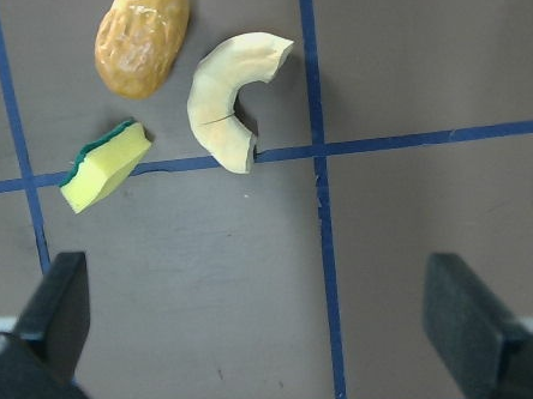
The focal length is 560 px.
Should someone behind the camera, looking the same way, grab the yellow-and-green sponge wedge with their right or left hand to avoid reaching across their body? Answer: left
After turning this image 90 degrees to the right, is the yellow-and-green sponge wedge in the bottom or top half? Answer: top
